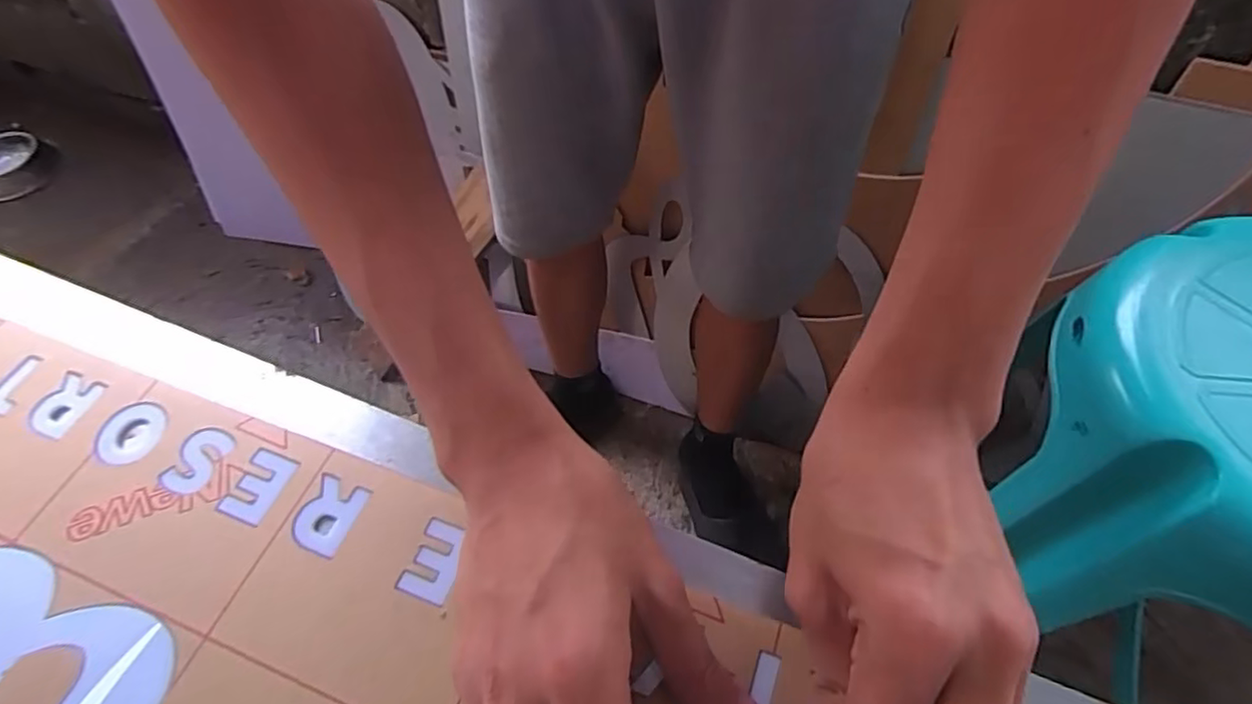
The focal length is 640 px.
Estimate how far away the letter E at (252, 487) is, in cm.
26.9
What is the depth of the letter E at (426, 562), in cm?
25.3
